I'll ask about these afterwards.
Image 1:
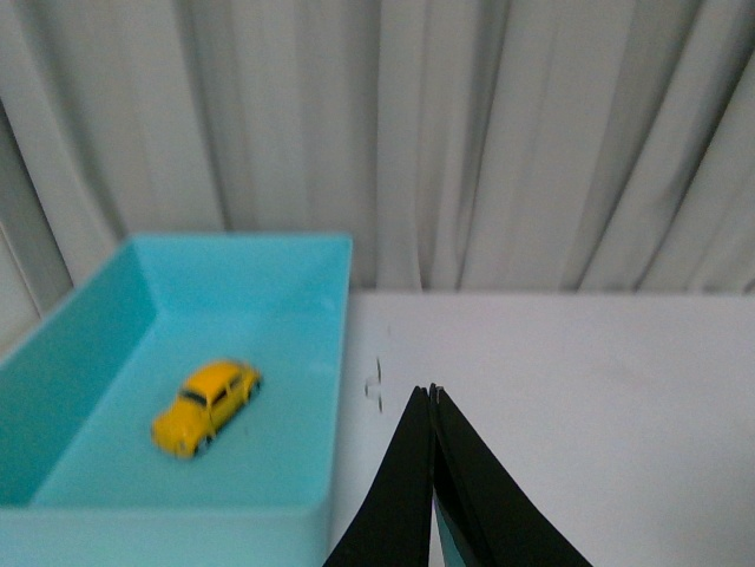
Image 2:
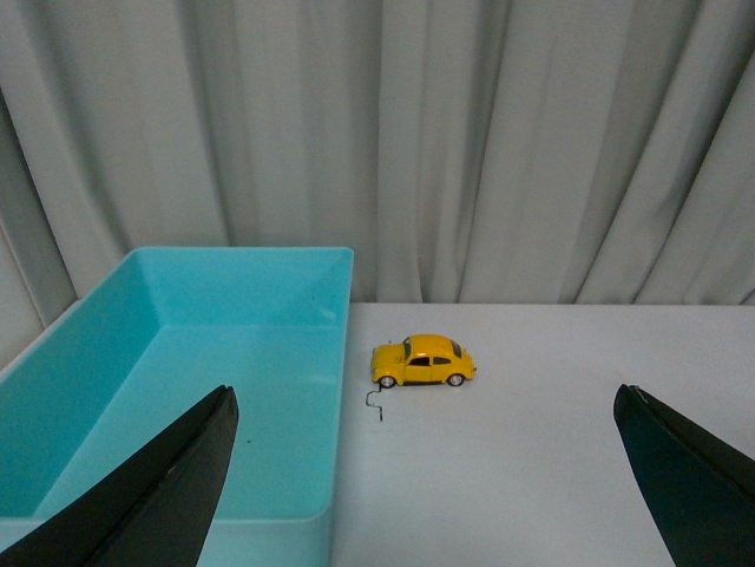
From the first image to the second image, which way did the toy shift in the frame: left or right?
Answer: right
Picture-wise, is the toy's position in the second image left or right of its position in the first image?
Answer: right
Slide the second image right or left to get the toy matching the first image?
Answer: left
